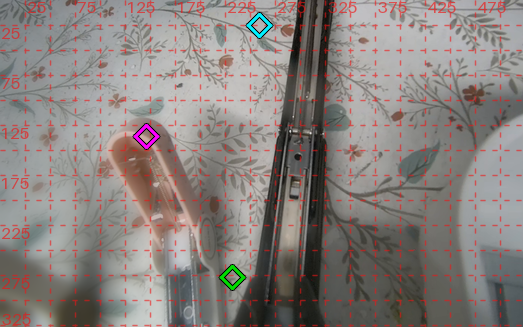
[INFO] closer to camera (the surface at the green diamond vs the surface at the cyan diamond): surface at the green diamond
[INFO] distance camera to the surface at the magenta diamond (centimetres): 11
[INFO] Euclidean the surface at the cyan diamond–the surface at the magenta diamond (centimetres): 14
